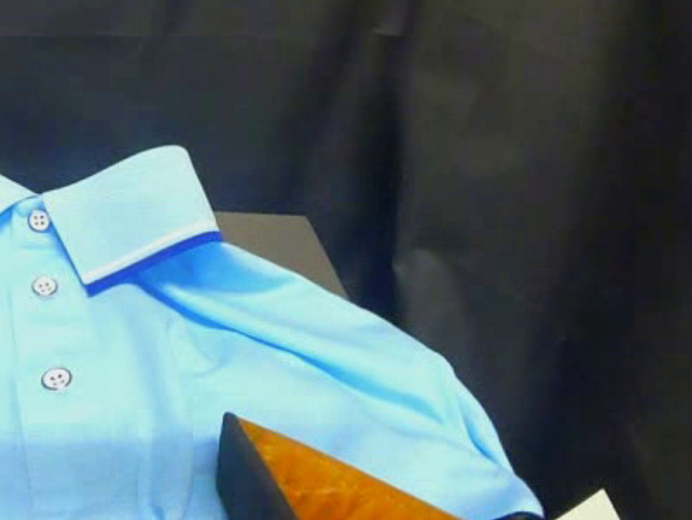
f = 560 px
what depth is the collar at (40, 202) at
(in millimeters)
~174mm
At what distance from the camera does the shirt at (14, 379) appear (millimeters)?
~128mm
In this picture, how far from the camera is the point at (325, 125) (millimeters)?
~893mm
